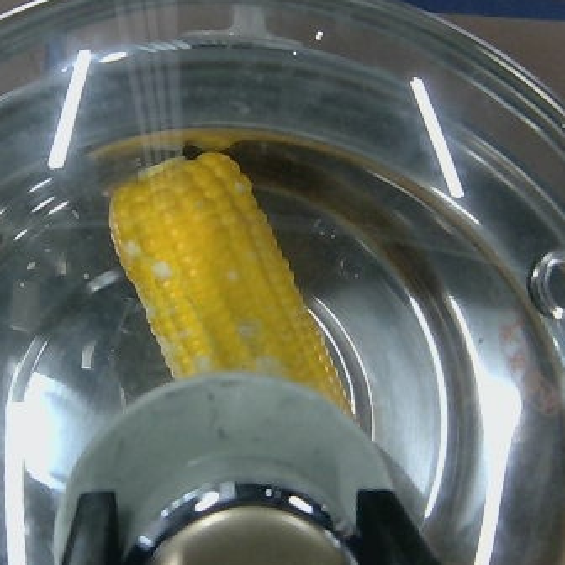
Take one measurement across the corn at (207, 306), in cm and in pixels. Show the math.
True span ≈ 4.7 cm
Opposite edges: (153, 332), (290, 268)
Span in the image = √((290 - 153)² + (332 - 268)²) = 151 px
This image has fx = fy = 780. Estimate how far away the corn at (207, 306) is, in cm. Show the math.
Distance from the camera = focal length × true span / span in the image = 780 × 4.7 / 151 = 24.3 cm
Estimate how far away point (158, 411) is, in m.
0.156
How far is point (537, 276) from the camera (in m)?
0.213
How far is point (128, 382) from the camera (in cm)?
29.0
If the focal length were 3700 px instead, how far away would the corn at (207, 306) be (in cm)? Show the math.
Distance from the camera = focal length × true span / span in the image = 3700 × 4.7 / 151 = 115.2 cm
